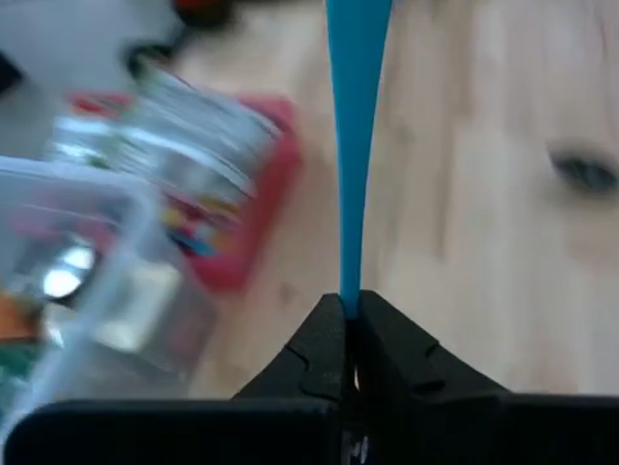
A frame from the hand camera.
Depth estimate for the blue-handled spoon at (x=353, y=116), please.
=> 9.0 cm.
From this vantage point, how far off is the spot at pixel (x=461, y=320)?
=> 30.6 cm.
the spot at pixel (x=93, y=212) further than 20 cm from cam
Yes or no?
=> Yes.
In this image, which is closer: the spot at pixel (x=449, y=266) or the spot at pixel (x=605, y=372)?
=> The spot at pixel (x=605, y=372).
Tell me the distance from the camera to the spot at pixel (x=495, y=415).
=> 3.7 cm.
Tell me: the spot at pixel (x=617, y=264) or the spot at pixel (x=319, y=313), which is nearer the camera?
=> The spot at pixel (x=319, y=313).
